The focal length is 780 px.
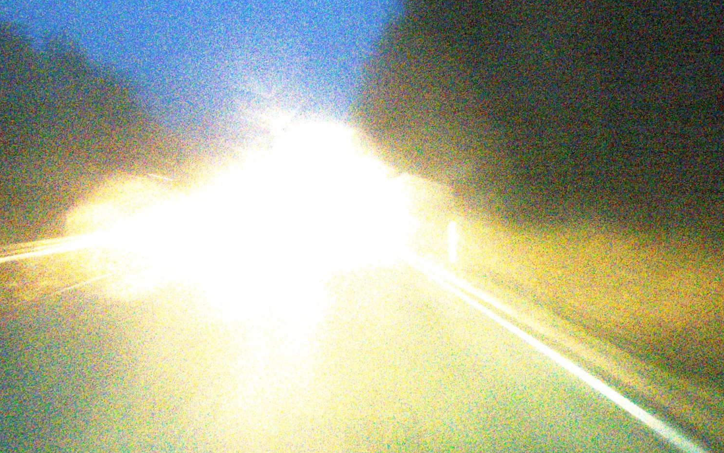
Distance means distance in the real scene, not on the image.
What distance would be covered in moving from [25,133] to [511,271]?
4760cm

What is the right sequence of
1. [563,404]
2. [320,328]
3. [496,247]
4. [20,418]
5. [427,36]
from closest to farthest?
[20,418] < [563,404] < [320,328] < [496,247] < [427,36]

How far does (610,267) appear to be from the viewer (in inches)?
530

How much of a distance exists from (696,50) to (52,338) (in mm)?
11268

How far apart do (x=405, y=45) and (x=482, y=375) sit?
35.9 meters

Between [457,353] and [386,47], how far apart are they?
1298 inches

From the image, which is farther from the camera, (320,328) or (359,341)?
(320,328)

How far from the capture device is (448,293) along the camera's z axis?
13950 millimetres

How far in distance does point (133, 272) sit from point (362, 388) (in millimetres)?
11666

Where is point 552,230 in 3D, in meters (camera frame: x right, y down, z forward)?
(4.56, 0.08, 18.71)

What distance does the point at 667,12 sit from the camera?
1615 cm

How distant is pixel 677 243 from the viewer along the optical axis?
1267 centimetres

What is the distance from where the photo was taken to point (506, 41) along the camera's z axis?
2772 centimetres

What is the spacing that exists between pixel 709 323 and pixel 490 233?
1408 centimetres

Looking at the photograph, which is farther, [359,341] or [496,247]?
[496,247]

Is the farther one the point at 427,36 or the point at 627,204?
the point at 427,36

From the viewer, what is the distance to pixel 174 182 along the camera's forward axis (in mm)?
31155

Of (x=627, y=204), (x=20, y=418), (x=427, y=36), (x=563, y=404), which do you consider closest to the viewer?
(x=20, y=418)

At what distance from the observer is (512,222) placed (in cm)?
2228

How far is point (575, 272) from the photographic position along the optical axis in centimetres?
1452

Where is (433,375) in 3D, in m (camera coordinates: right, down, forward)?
(0.65, 1.29, 7.14)

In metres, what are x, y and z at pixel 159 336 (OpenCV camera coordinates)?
(-2.30, 1.19, 8.92)

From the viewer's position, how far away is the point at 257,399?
21.1 ft
